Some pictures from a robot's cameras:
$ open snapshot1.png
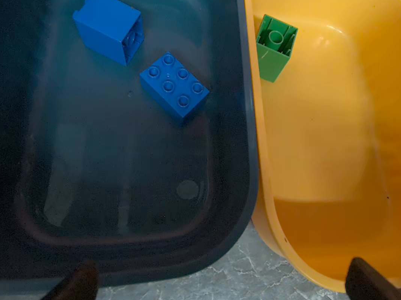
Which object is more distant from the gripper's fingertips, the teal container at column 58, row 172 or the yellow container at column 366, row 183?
the yellow container
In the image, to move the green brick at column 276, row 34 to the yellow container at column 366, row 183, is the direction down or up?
down
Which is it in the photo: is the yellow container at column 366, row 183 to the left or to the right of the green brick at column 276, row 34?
right
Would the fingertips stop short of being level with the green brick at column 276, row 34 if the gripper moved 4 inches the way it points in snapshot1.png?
yes
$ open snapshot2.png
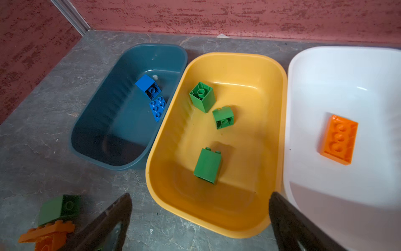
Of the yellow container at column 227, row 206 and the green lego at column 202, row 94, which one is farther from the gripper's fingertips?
the green lego
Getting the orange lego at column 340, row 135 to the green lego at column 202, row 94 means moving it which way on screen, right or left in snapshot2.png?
left
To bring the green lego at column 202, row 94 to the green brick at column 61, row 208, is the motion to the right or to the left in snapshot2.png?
left
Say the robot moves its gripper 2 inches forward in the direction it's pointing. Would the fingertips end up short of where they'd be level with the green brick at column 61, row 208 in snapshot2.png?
yes
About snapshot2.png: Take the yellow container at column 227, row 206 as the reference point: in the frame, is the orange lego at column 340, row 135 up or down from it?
up
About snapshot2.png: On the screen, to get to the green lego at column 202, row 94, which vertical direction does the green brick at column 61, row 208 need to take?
up
